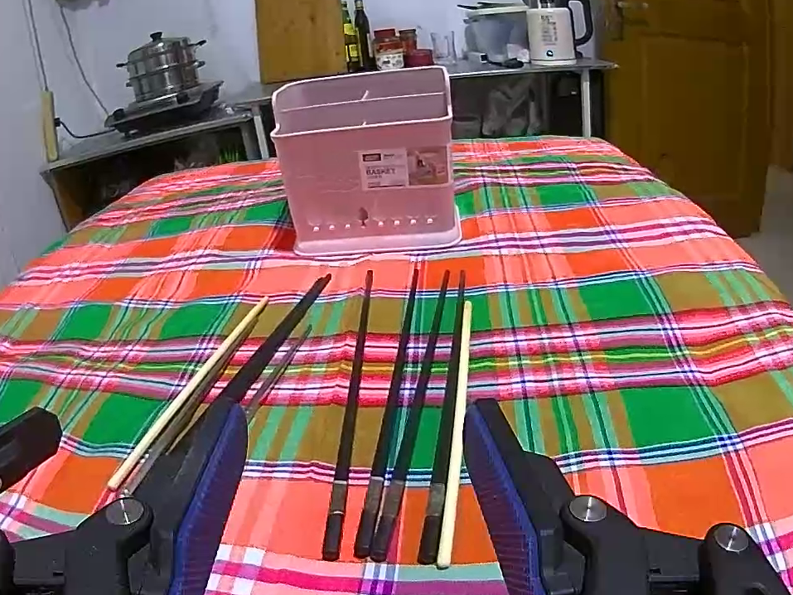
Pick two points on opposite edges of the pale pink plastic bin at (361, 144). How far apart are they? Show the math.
True size ≈ 13.8 cm
Edge pixels: (281, 171), (450, 155)
Size in the image = sqrt((450 - 281)^2 + (171 - 155)^2) = 170 px
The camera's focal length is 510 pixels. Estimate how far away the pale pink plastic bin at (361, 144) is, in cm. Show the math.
Depth = focal length * true size / size in the image = 510 * 13.8 / 170 = 41.4 cm
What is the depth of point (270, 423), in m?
0.269
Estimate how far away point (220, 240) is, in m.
0.492
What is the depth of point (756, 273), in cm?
29.0
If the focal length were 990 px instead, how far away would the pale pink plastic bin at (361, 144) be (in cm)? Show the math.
Depth = focal length * true size / size in the image = 990 * 13.8 / 170 = 80.4 cm
